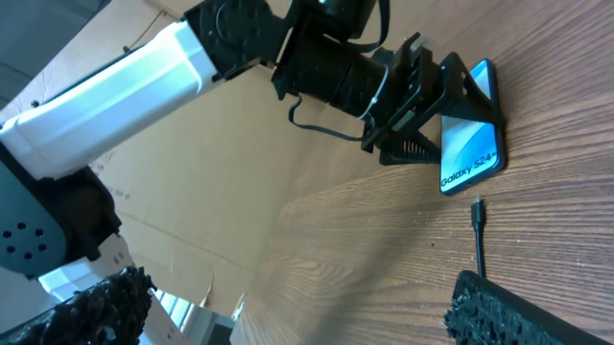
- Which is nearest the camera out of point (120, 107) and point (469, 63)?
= point (120, 107)
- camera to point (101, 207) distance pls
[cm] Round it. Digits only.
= 32
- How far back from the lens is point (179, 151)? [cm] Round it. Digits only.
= 93
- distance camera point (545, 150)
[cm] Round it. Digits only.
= 25
